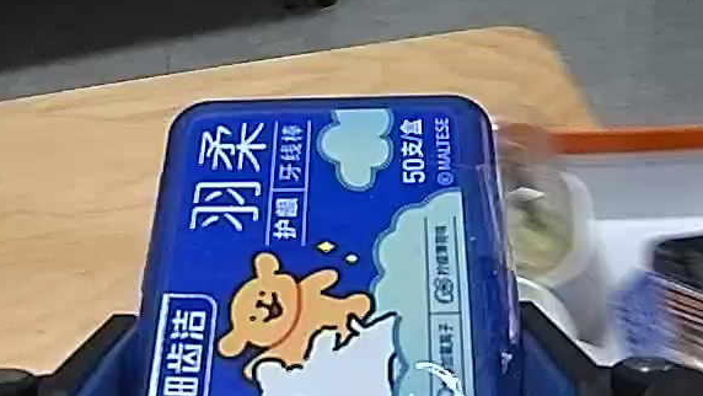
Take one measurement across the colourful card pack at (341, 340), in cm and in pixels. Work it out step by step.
Actual size ≈ 5.0 cm
Opposite edges: (135, 340), (518, 340)
Size in the image = 518 − 135 = 383 px
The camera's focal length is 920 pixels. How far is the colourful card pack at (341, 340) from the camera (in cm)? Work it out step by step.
Distance from the camera = focal length × actual size / size in the image = 920 × 5.0 / 383 = 12.0 cm
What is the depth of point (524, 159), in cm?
29.2
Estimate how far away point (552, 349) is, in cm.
11.3
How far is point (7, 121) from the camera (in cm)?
52.8
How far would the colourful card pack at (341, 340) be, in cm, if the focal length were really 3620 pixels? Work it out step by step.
Distance from the camera = focal length × actual size / size in the image = 3620 × 5.0 / 383 = 47.3 cm
